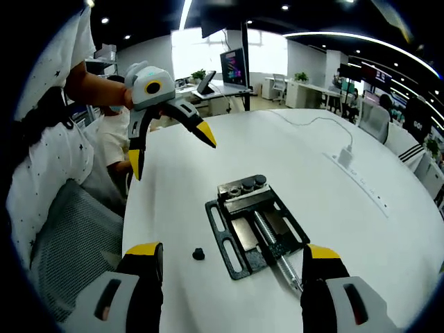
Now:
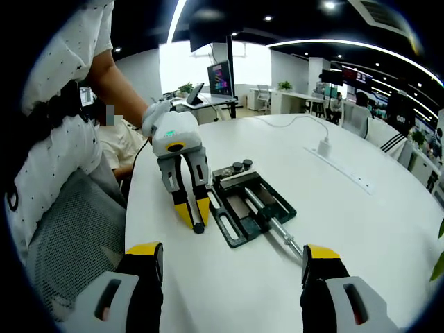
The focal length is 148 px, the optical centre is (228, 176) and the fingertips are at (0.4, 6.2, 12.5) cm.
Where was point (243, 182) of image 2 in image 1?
[253, 205]
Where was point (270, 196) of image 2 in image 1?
[283, 222]
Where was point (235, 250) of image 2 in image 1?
[237, 283]
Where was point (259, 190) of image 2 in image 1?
[271, 213]
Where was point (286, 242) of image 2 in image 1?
[293, 284]
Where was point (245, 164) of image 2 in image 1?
[258, 182]
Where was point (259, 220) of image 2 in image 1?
[266, 255]
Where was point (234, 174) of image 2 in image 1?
[243, 194]
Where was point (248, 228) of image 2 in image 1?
[252, 263]
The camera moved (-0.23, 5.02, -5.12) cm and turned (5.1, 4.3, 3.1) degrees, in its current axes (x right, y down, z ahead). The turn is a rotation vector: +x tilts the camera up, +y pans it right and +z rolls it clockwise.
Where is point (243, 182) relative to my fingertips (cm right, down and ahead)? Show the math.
Same point in image 1: (253, 205)
Lens distortion: small
With the camera's turn undone = (253, 205) rotated by (-5.1, -4.3, -3.1) degrees = (244, 217)
Parallax in y = 217 - 182 = 35 px
Pixels from centre = 217 - 176 = 41 px
Depth = (focal length * move down - pixels from centre * move ahead) / parallax = (148 * 5.02 - 41 * (-5.12)) / 35 = (742.96 - (-209.92)) / 35 = 952.88 / 35 = 27.2 cm
Right of the camera = (x - centre x) * depth / focal length = (243 - 228) * 27.2 / 148 = 2.8 cm
Down from the camera = (y - centre y) * depth / focal length = (182 - 176) * 27.2 / 148 = 1.1 cm
From the fingertips = (right, down, depth) - fingertips = (2.8, 1.1, 27.2) - (0.4, 6.2, 12.5) = (2.4, -5.1, 14.7) cm
Would closing now pinch that exact spot? no
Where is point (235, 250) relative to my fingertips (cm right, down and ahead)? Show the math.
Same point in image 1: (237, 283)
Lens distortion: too large to triangulate
Depth by eye: about 20.5 cm
Right of the camera: about 1.0 cm
Down from the camera: about 11.4 cm
From the fingertips = (right, down, depth) - fingertips = (1.0, 11.4, 20.5) - (0.4, 6.2, 12.5) = (0.6, 5.2, 8.0) cm
Would closing now pinch that exact spot? no
